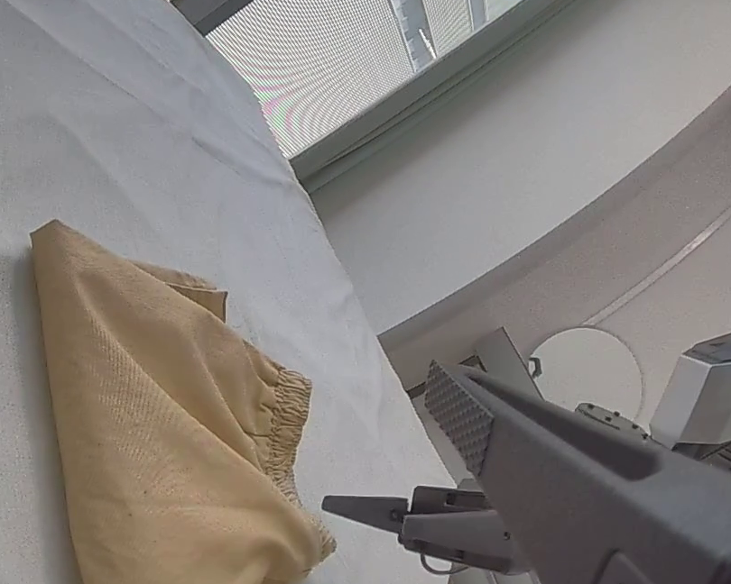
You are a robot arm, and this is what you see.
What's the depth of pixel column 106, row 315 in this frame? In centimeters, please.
It's roughly 23.7 centimeters from the lens.
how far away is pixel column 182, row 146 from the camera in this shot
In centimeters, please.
Approximately 57.9 centimeters.
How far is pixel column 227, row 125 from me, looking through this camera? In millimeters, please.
That's 893 millimeters.
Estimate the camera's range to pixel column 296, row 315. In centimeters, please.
Roughly 69.1 centimeters from the viewpoint.
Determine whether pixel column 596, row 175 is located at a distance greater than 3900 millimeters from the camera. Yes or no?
no
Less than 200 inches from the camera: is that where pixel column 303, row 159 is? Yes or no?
yes
